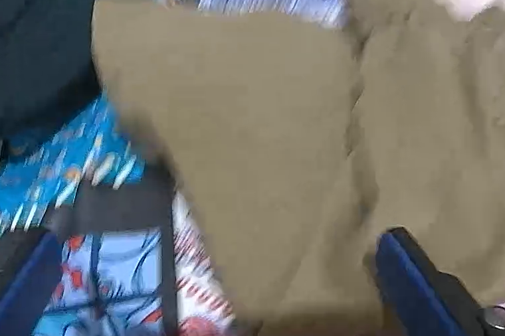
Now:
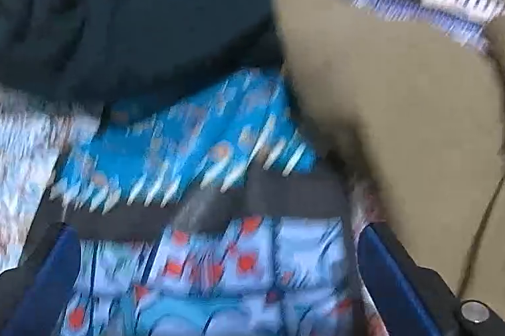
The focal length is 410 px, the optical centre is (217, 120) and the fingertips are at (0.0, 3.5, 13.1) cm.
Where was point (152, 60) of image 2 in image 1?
[24, 94]
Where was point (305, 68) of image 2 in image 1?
[108, 81]
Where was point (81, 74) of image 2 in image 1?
out of view
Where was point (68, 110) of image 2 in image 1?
out of view
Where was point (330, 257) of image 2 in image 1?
[147, 266]
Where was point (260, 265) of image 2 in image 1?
[85, 279]
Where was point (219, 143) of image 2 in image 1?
[71, 165]
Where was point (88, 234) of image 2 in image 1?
out of view
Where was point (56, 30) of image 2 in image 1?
out of view
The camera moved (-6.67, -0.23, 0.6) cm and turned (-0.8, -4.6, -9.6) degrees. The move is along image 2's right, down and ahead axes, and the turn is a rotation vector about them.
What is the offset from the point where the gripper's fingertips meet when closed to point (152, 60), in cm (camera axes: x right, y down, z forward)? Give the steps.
In image 1: (24, 94)
Lens distortion: too large to triangulate
Estimated depth ≈ 28.0 cm
Right of the camera = (x - centre x) × depth / focal length = (152 - 217) × 28.0 / 410 = -4.4 cm
Down from the camera = (y - centre y) × depth / focal length = (60 - 120) × 28.0 / 410 = -4.1 cm
Offset = (right, down, depth) - fingertips = (-4.4, -4.1, 28.0) - (0.0, 3.5, 13.1) = (-4.4, -7.6, 14.9) cm
Is that point where the fingertips would close? no
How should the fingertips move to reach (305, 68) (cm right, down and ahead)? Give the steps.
In image 1: (108, 81)
Lens distortion: small
Corrected for the turn = (108, 81) rotated by (0.8, 4.6, 9.6) degrees = (151, 61)
Parallax in x = 151 - 305 = -154 px
Pixels from centre = 151 - 217 = -66 px
Depth = (focal length × move right - pixels from centre × move ahead) / parallax = (410 × (-6.67) - (-66) × 0.6) / (-154) = (-2734.7 - (-39.6)) / (-154) = -2695.1 / (-154) = 17.5 cm
Right of the camera = (x - centre x) × depth / focal length = (305 - 217) × 17.5 / 410 = 3.8 cm
Down from the camera = (y - centre y) × depth / focal length = (68 - 120) × 17.5 / 410 = -2.2 cm
Offset = (right, down, depth) - fingertips = (3.8, -2.2, 17.5) - (0.0, 3.5, 13.1) = (3.8, -5.7, 4.4) cm
Is that point where the fingertips would close? no
